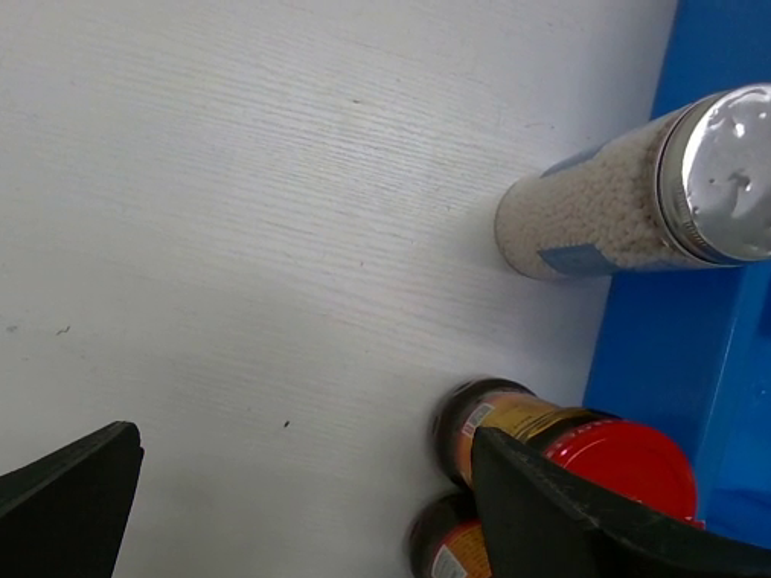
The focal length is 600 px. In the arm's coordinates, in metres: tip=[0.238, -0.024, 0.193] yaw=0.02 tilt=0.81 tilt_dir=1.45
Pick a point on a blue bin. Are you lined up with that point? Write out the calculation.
Blue bin: pixel (709, 357)
Spot straight below the gripper: (268, 373)
Error right in the picture ≈ 0.180 m
Error up in the picture ≈ 0.014 m
Picture right, in the arm's axes = (cos(yaw), sin(yaw)) = (cos(0.02), sin(0.02)) = (1.000, 0.020)
Picture up, in the arm's axes = (-sin(yaw), cos(yaw)) = (-0.020, 1.000)
Move = error right · picture right + error up · picture up = 0.180 · (1.000, 0.020) + 0.014 · (-0.020, 1.000) = (0.180, 0.018) m
New position = tip + move = (0.238, -0.024) + (0.180, 0.018) = (0.418, -0.006) m
Length of the move = √(0.180² + 0.018²) = 0.181 m
Lined up (within 0.02 m)? 0.181 ≥ 0.02, so no
